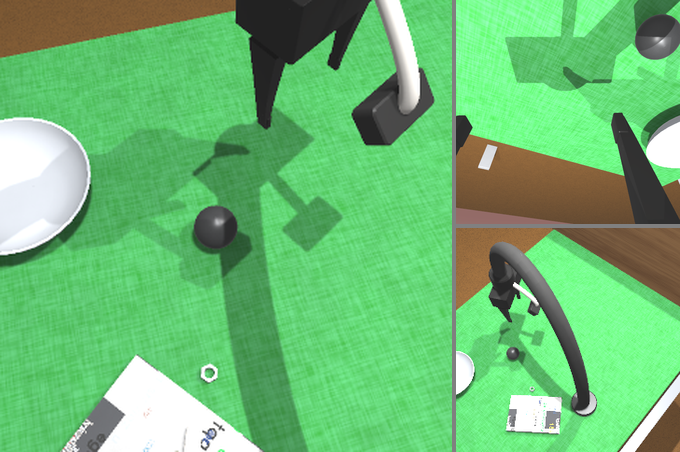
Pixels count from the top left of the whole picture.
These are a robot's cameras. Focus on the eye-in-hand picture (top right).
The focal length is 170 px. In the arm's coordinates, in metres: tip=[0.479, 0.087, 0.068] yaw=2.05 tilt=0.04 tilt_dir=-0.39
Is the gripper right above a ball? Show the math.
Ball: pixel (658, 37)
Where the gripper would land: (557, 32)
Offset right in the picture ≈ 0.108 m
Offset up in the picture ≈ 0.014 m (measured parallel to the ground, though from here the point appears below the landing spot)
Picture right, in the arm's axes = (cos(yaw), sin(yaw)) = (cos(2.05), sin(2.05)) = (-0.461, 0.887)
Picture up, in the arm's axes = (-sin(yaw), cos(yaw)) = (-0.887, -0.461)
Move = offset right × picture right + offset up × picture up = 0.108 × (-0.461, 0.887) + 0.014 × (-0.887, -0.461) = (-0.062, 0.089) m
Target = tip + move = (0.479, 0.087) + (-0.062, 0.089) = (0.417, 0.176) m
Distance to move = √((-0.062)² + 0.089²) = 0.108 m
Lined up (within 0.02 m)? 0.108 ≥ 0.02, so no
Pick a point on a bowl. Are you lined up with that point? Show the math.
Bowl: pixel (673, 143)
Where the gripper would land: (557, 32)
Offset right in the picture ≈ 0.239 m
Offset up in the picture ≈ -0.236 m
Picture right, in the arm's axes = (cos(yaw), sin(yaw)) = (cos(2.05), sin(2.05)) = (-0.461, 0.887)
Picture up, in the arm's axes = (-sin(yaw), cos(yaw)) = (-0.887, -0.461)
Move = offset right × picture right + offset up × picture up = 0.239 × (-0.461, 0.887) + (-0.236) × (-0.887, -0.461) = (0.099, 0.321) m
Target = tip + move = (0.479, 0.087) + (0.099, 0.321) = (0.578, 0.408) m
Distance to move = √(0.099² + 0.321²) = 0.336 m
Lined up (within 0.02 m)? 0.336 ≥ 0.02, so no
